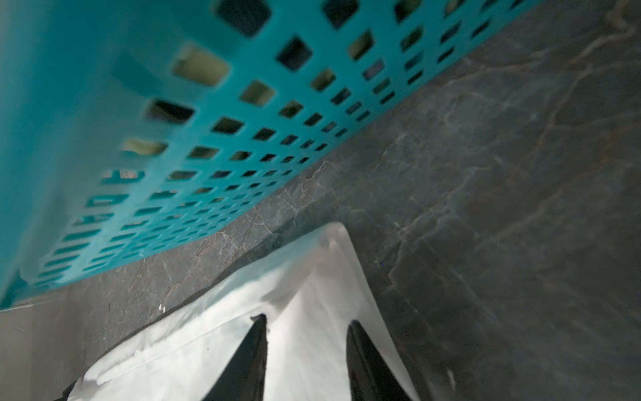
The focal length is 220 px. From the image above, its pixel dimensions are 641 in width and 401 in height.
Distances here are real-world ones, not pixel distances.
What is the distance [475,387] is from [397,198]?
7.0 centimetres

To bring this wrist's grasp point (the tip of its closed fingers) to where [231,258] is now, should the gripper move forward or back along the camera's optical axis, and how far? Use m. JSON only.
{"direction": "forward", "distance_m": 0.064}

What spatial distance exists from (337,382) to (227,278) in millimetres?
91

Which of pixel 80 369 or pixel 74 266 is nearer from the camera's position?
pixel 74 266

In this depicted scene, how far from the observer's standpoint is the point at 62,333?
386 millimetres

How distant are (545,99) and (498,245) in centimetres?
4.9

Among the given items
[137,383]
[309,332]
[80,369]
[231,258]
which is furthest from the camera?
[80,369]

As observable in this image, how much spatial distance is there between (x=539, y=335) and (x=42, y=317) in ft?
2.636

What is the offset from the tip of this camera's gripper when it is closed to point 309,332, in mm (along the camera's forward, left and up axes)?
(26, -2, -16)

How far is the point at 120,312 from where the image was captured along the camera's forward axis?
0.255 meters

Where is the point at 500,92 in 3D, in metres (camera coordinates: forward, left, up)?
(0.083, -0.071, 0.037)

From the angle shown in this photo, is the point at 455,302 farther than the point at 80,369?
No

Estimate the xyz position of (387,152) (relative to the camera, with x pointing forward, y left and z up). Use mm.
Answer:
(104, -37, 21)

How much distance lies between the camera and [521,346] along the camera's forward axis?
0.075 m

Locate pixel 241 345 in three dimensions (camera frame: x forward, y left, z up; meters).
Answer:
(0.077, 0.023, -0.046)

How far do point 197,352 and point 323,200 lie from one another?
5.72 inches

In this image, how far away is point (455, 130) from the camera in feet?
0.294

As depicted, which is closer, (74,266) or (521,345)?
(521,345)

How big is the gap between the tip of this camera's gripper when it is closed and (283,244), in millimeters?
49

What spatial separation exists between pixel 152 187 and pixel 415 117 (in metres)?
0.105

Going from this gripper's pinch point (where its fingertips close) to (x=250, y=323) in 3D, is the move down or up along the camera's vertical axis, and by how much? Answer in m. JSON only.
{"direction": "down", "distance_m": 0.023}

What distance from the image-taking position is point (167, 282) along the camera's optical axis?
0.664 ft

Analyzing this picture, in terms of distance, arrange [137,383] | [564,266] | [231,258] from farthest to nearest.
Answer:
[137,383], [231,258], [564,266]

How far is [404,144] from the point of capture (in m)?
0.100

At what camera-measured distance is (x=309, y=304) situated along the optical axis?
0.121 meters

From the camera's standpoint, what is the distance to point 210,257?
171mm

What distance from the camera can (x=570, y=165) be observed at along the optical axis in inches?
2.84
